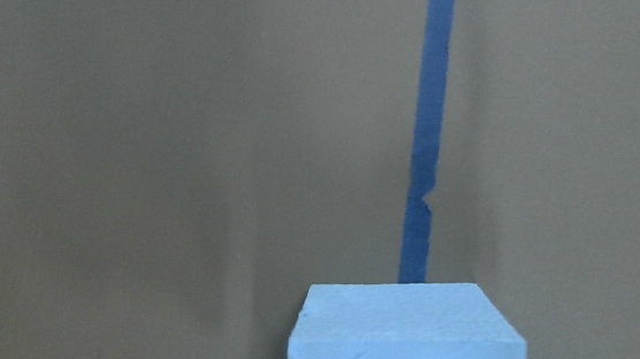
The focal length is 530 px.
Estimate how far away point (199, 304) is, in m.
0.194
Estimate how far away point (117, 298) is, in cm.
19.3
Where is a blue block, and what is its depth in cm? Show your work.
Position in the image: (366, 343)
Endpoints: (289, 342), (525, 342)
Apparent size = 525 - 289 = 236 px
Physical size ≈ 5.7 cm
Depth = focal length × physical size / apparent size = 530 × 5.7 / 236 = 12.8 cm
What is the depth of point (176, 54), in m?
0.197
